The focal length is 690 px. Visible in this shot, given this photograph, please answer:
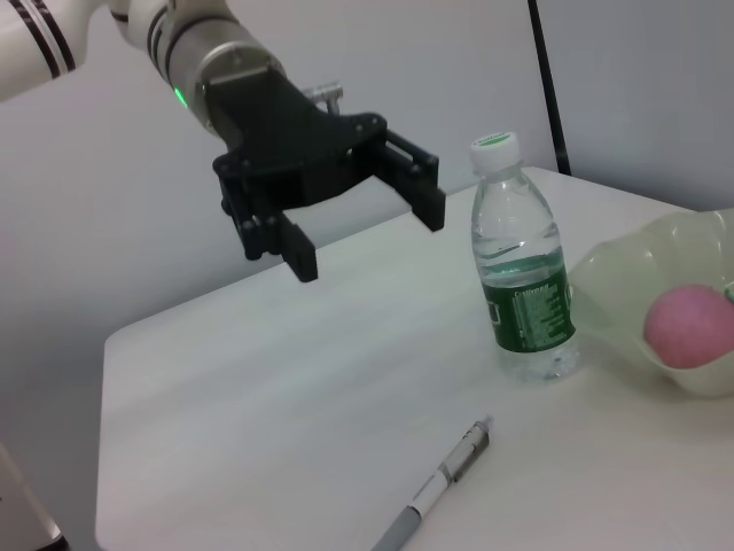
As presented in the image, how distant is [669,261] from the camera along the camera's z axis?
545mm

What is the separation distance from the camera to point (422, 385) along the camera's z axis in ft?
1.786

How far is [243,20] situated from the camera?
2.568ft

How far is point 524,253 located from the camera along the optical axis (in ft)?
1.523

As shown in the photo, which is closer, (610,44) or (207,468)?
(207,468)

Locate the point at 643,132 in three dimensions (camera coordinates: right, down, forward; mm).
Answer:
(288, -155, 749)

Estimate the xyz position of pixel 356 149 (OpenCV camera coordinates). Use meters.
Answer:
(-0.010, -0.066, 0.359)

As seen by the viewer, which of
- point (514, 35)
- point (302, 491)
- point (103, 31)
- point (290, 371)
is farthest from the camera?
point (514, 35)

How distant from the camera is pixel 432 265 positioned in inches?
29.17

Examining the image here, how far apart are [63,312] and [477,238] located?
1.848 ft

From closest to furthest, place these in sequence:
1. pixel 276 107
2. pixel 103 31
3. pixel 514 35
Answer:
pixel 276 107 < pixel 103 31 < pixel 514 35

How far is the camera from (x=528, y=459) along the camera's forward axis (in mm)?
436

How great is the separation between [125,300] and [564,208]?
52.9 centimetres

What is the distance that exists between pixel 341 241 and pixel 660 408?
0.512m

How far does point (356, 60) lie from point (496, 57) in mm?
183

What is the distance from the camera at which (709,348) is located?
16.57 inches

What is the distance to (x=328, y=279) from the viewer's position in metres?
0.790

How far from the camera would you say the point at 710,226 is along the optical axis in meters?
0.543

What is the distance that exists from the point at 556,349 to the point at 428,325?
0.524 feet

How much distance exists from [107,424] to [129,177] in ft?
0.985

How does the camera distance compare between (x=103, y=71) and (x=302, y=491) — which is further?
(x=103, y=71)

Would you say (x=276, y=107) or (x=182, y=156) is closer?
(x=276, y=107)

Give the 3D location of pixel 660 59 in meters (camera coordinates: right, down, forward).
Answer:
(0.276, -0.211, 0.678)
